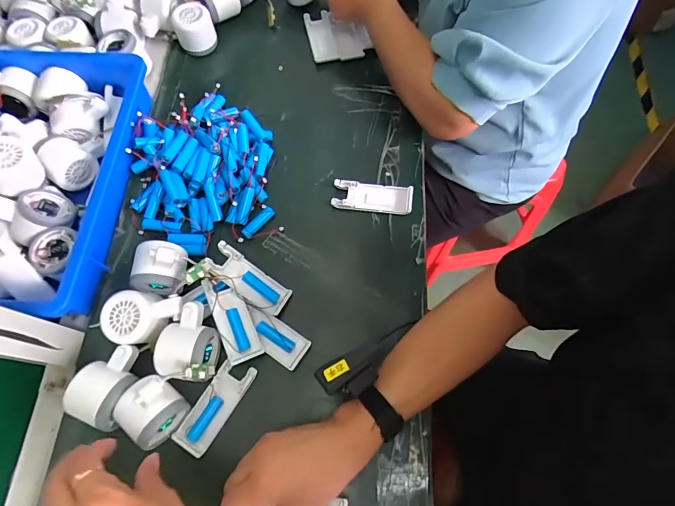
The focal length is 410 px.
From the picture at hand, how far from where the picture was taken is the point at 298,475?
1.212 feet

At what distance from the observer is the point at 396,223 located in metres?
0.539

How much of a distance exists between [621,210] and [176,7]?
67.4cm

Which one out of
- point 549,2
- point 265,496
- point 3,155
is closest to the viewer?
point 265,496

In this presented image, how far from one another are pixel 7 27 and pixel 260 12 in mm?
395

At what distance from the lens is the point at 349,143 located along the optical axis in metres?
0.586

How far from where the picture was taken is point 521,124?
61.0 centimetres

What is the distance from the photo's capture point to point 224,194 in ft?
1.743

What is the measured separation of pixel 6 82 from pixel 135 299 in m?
0.391

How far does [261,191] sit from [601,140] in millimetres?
1798

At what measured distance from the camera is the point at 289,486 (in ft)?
1.197

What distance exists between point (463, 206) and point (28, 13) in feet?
2.602

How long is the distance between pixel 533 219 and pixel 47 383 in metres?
1.028

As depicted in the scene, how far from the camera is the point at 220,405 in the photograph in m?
0.450

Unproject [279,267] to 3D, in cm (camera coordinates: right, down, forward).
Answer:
(-7.3, 1.9, 51.3)

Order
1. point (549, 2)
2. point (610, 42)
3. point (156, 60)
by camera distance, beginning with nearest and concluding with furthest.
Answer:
point (549, 2) < point (610, 42) < point (156, 60)

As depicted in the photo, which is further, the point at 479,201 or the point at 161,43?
the point at 479,201

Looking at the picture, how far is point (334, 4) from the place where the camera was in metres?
0.604

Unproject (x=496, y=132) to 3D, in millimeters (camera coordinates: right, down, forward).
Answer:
(247, -187, 630)

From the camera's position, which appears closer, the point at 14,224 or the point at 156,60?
the point at 14,224

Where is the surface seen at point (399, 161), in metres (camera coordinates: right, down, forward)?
(0.087, -0.129, 0.574)

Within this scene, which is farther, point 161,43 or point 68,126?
point 161,43

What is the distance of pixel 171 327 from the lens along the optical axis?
0.450m
